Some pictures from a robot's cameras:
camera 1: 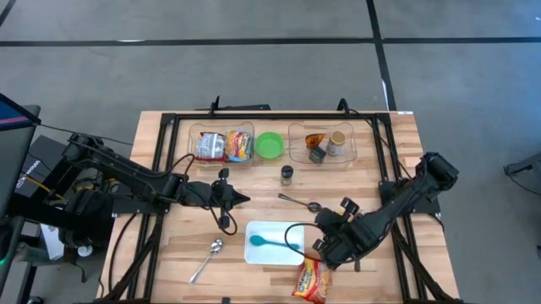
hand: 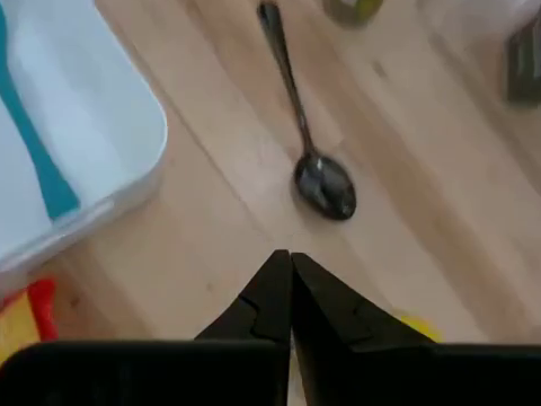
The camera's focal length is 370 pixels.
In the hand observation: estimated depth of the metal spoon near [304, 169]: 9.5 in
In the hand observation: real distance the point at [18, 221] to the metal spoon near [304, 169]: 7.0 in
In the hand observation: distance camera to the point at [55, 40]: 9.1 in
